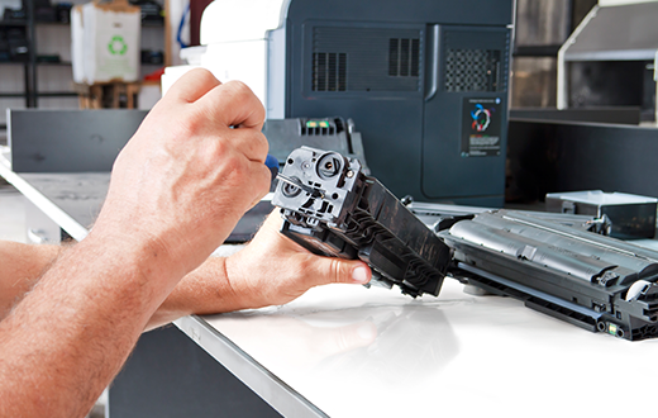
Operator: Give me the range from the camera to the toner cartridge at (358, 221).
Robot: approx. 0.69 m
